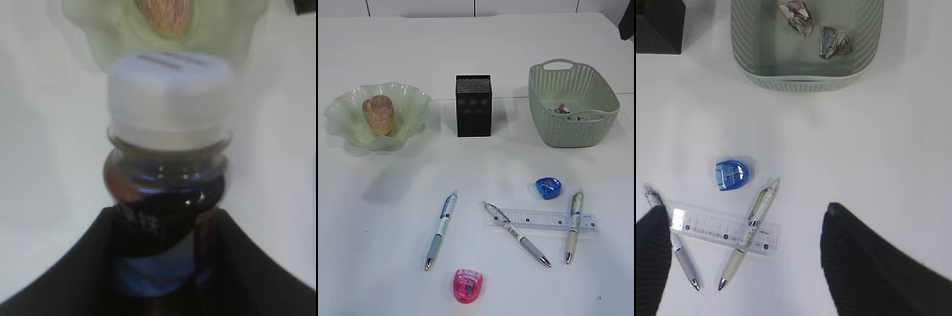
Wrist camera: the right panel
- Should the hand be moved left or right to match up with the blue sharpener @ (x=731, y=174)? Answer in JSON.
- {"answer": "left"}
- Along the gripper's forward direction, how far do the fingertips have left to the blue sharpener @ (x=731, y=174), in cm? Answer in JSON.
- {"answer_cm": 24.9}
